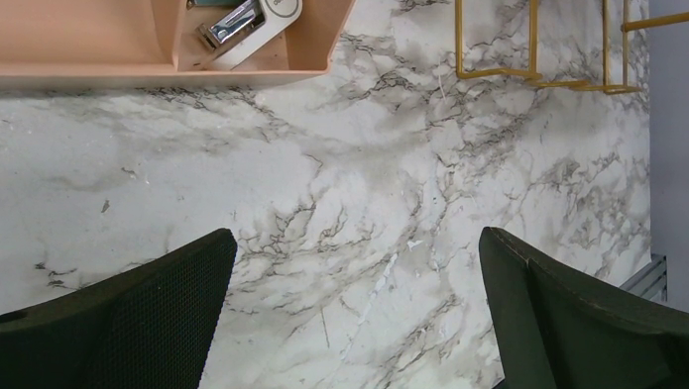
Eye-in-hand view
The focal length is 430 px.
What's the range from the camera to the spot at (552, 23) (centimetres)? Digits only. 47.7
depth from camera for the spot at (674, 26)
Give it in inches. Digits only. 26.9
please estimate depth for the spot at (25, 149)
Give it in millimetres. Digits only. 196
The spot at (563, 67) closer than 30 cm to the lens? No.
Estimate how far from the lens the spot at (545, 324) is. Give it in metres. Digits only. 0.092
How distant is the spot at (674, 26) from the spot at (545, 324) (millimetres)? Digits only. 853
